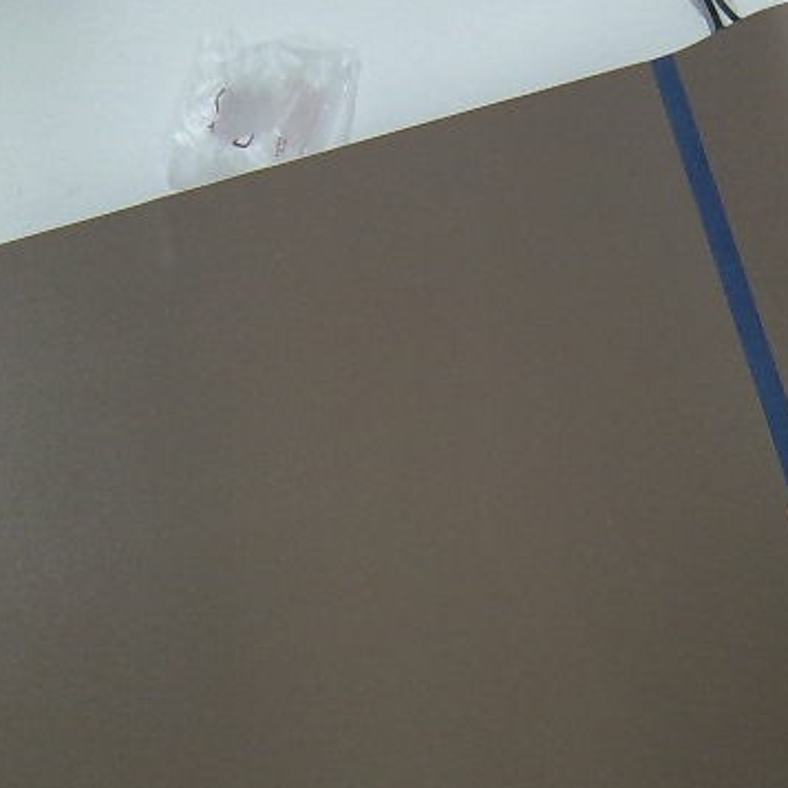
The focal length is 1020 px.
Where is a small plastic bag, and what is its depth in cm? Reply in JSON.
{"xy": [263, 98], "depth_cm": 59.0}
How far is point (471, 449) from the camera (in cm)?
41.8
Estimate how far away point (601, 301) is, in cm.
42.5
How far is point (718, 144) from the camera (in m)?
0.435
